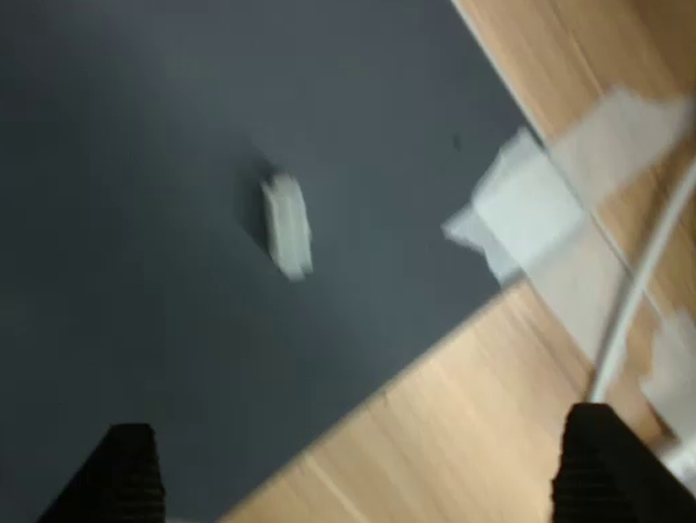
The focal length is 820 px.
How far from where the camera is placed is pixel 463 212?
0.287 metres

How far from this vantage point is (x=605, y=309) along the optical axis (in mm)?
309

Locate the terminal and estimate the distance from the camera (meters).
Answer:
[286,224], 0.263 meters

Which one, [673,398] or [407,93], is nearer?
[407,93]

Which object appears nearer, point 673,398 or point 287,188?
point 287,188

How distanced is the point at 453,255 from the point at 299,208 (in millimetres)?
59

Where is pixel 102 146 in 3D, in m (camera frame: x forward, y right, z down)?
(0.253, -0.076, -0.036)

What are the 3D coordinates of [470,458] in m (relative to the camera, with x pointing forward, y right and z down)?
(0.310, 0.046, 0.074)

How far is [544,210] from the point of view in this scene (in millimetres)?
294

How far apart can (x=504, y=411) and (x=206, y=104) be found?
0.513ft

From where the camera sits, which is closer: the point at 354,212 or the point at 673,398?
the point at 354,212

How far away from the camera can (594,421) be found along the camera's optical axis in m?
0.113

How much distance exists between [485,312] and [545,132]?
6.7cm

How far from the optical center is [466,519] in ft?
1.035

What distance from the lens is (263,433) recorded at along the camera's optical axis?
0.943 ft

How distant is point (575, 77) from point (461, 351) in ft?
0.340

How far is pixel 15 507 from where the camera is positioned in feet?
0.894

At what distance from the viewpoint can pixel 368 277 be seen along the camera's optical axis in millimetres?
284
